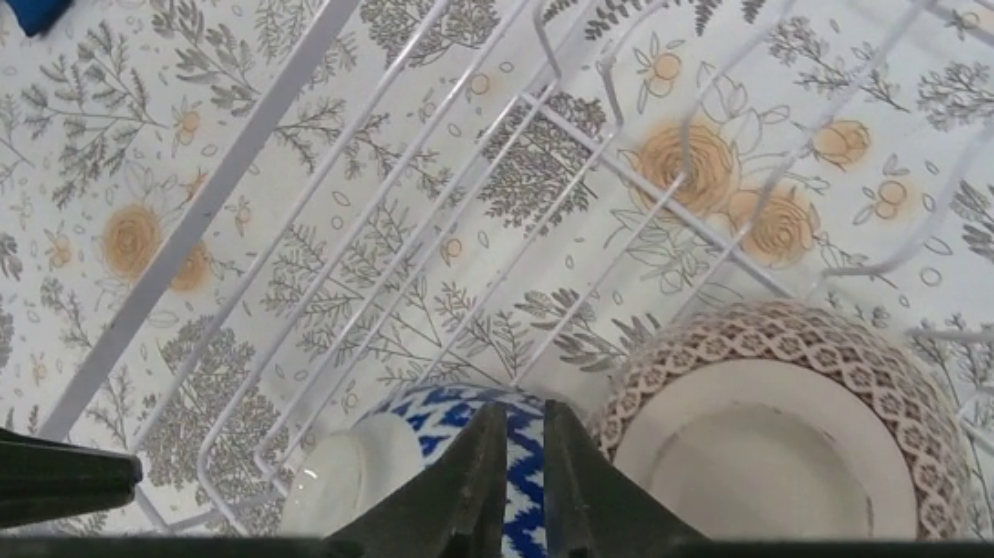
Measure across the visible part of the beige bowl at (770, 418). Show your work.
Physical size ≈ 10.4 cm
Edge pixels: (593, 420), (956, 420)
Size in the image = 956 - 593 = 363 px
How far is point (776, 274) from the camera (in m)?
0.263
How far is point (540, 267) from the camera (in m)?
0.295
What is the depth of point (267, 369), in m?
0.340
